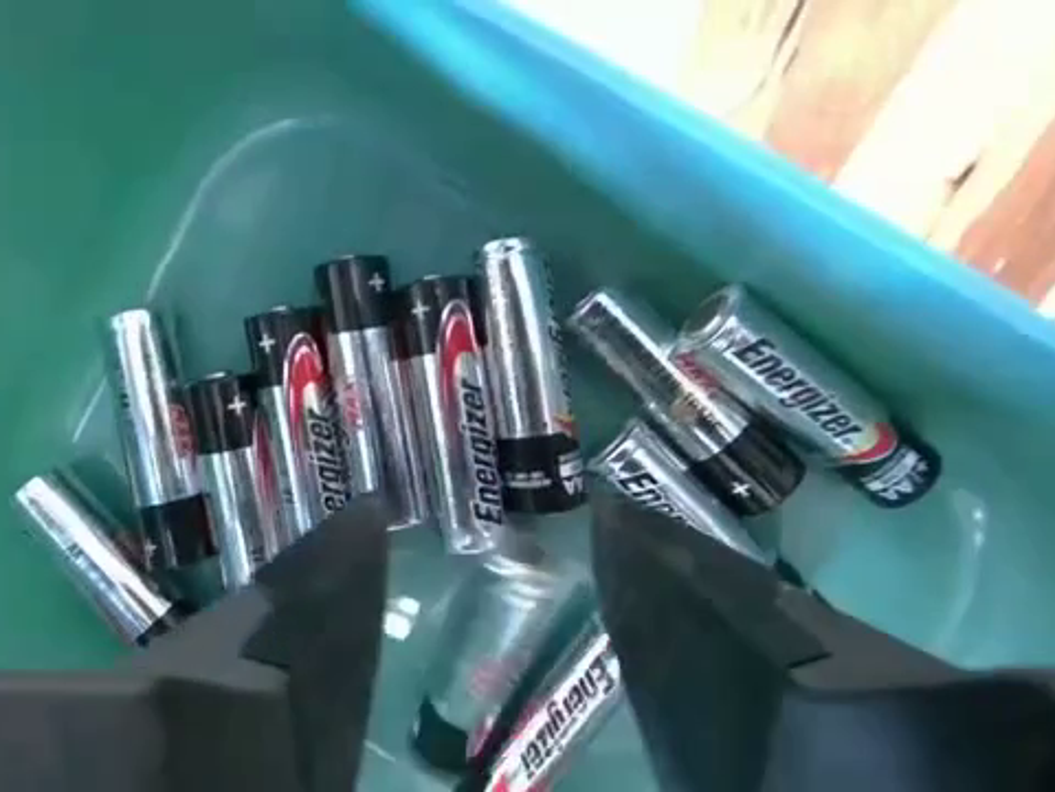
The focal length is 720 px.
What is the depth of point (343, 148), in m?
0.13
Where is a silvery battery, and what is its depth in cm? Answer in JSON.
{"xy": [442, 333], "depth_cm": 12.2}
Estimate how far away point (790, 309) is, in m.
0.11
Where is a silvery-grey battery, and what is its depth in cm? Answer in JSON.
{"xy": [154, 421], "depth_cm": 12.8}
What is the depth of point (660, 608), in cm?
8.2
